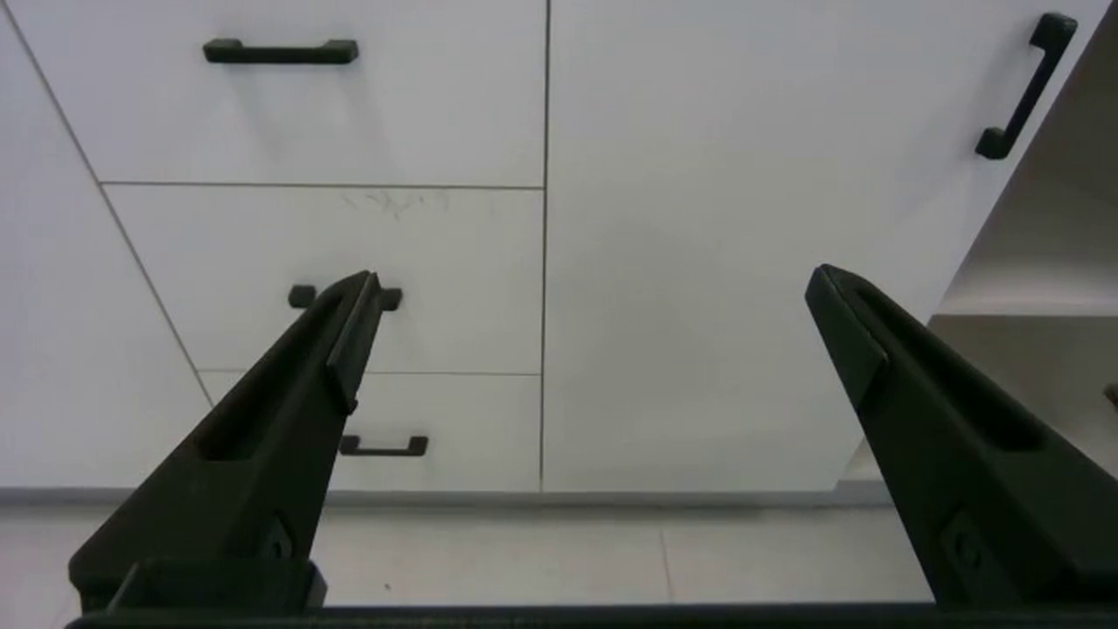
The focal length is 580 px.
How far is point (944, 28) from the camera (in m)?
0.410
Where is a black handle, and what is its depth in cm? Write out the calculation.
Position in the image: (227, 51)
Endpoints: (203, 51), (357, 51)
Size in pixels = 357 - 203 = 154 px
Real size ≈ 10.6 cm
Depth = focal length × real size / size in pixels = 580 × 10.6 / 154 = 39.9 cm
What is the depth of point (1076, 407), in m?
0.791
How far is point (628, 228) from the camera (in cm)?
50.8
